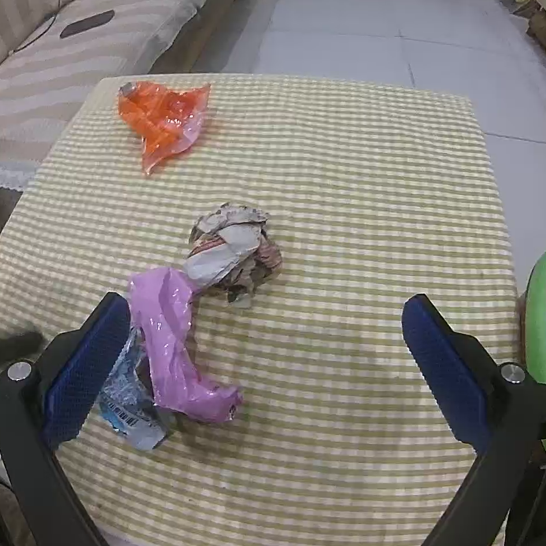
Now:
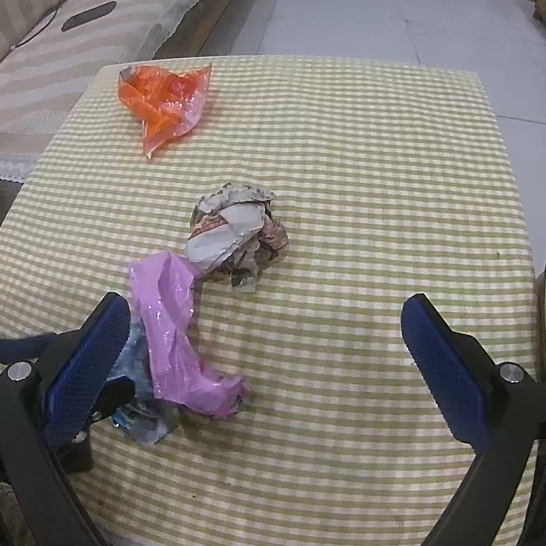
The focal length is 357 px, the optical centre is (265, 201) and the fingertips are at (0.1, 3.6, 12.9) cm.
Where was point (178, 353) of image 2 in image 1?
[177, 364]
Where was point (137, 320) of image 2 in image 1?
[137, 327]
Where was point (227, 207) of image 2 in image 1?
[225, 227]
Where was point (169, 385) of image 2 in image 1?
[168, 394]
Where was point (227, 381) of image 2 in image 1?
[222, 391]
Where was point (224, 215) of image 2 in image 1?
[222, 235]
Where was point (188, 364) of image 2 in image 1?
[187, 374]
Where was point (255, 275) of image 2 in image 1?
[251, 291]
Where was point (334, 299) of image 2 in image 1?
[325, 315]
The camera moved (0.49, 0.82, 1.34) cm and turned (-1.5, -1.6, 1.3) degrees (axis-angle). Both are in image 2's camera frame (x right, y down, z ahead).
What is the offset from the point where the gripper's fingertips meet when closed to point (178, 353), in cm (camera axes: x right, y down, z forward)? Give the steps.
Match in image 1: (177, 364)
Lens distortion: too large to triangulate
Estimated depth ~ 18.7 cm
Right of the camera ~ -5.0 cm
Down from the camera ~ 8.8 cm
Offset = (right, down, depth) - fingertips = (-5.0, 8.8, 18.7) - (0.1, 3.6, 12.9) = (-5.1, 5.2, 5.8) cm
If I closed now, would that point be between the fingertips? no
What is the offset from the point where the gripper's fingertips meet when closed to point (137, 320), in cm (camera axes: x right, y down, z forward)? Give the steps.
Match in image 1: (137, 327)
Lens distortion: too large to triangulate
Estimated depth ~ 21.3 cm
Right of the camera ~ -8.3 cm
Down from the camera ~ 7.8 cm
Offset = (right, down, depth) - fingertips = (-8.3, 7.8, 21.3) - (0.1, 3.6, 12.9) = (-8.4, 4.2, 8.4) cm
If I closed now, would that point be between the fingertips? no
